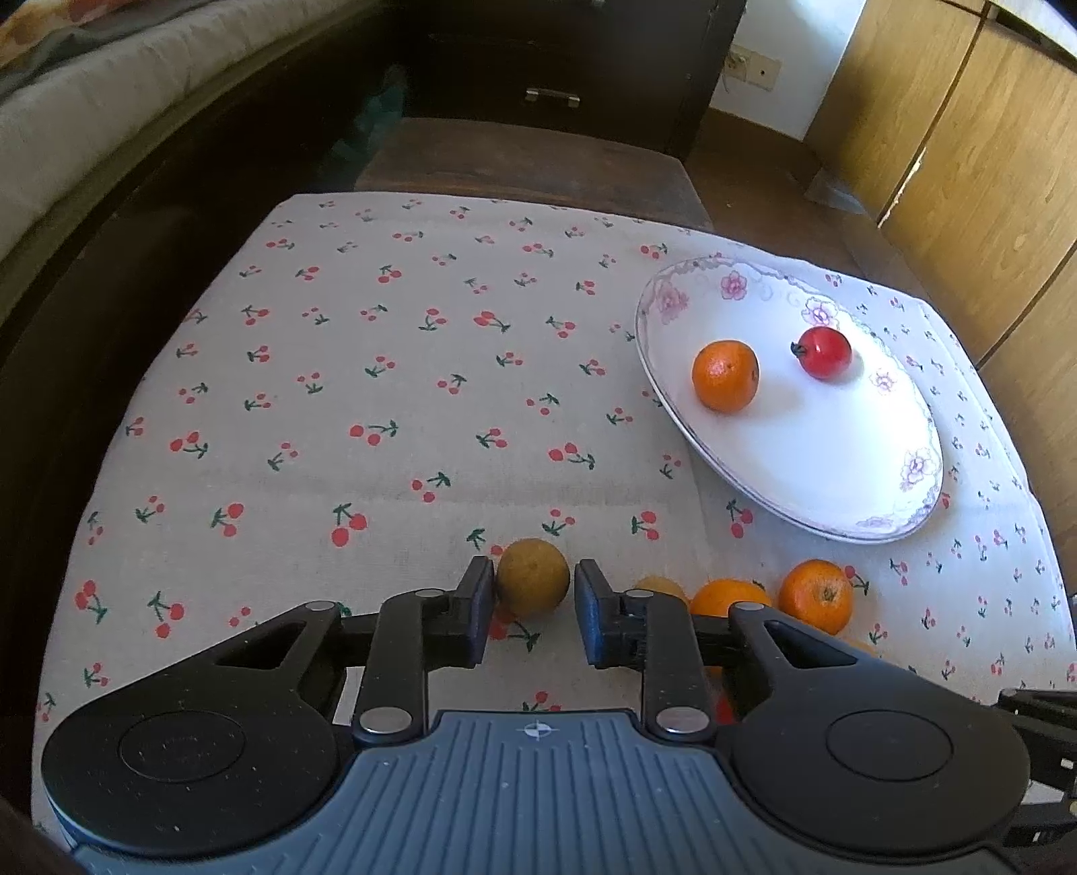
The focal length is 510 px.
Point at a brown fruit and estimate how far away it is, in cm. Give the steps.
Location: (532, 577)
Edges: (531, 537), (534, 619)
Size in pixels = √((534 - 531)² + (619 - 537)²) = 82 px
Real size ≈ 2.5 cm
Depth = focal length × real size / size in pixels = 510 × 2.5 / 82 = 15.5 cm
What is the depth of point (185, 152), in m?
0.218
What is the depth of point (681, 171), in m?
0.413
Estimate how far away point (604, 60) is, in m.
0.655
